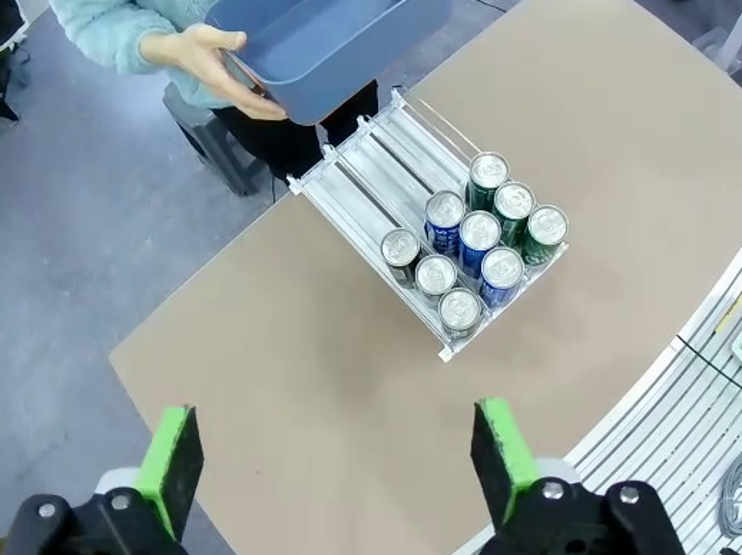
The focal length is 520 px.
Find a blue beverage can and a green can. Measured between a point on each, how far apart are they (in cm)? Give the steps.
Blue beverage can: at (444, 210), depth ≈ 63.7 cm
Green can: at (546, 226), depth ≈ 60.1 cm
Gap across the image ≈ 12.5 cm
Depth gap = 63.7 - 60.1 = 3.6 cm
Straight-line distance = sqrt(gap across the image^2 + depth gap^2) = sqrt(12.5^2 + 3.6^2) = 13.0 cm
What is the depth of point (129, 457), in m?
1.66
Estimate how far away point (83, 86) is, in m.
2.27
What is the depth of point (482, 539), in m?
0.73
